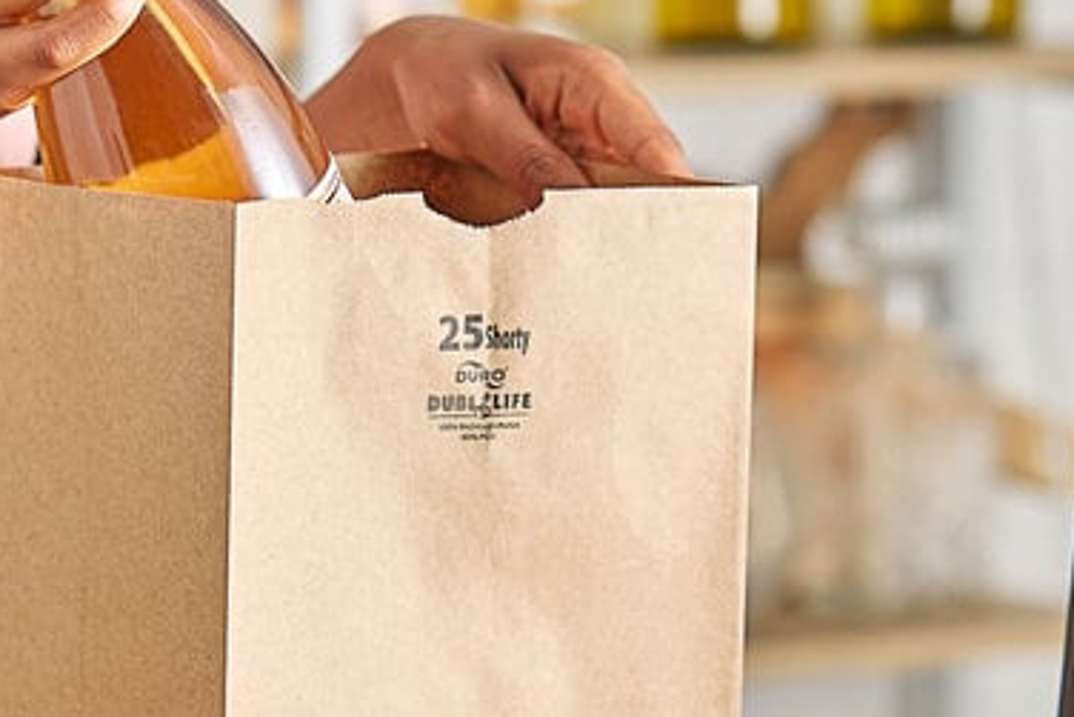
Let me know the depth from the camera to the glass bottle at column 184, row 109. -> Around 1.83 m
